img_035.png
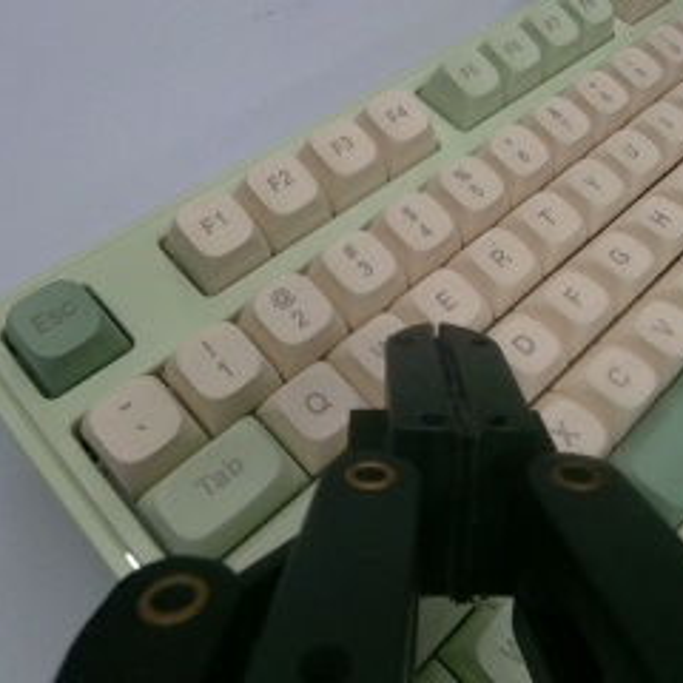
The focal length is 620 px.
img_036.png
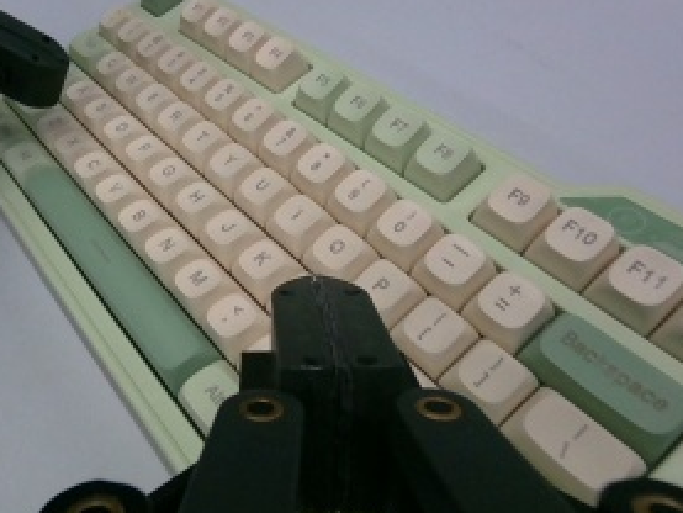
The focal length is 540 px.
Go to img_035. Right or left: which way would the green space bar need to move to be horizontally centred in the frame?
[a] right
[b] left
b

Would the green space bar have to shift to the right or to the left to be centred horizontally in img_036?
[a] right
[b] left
a

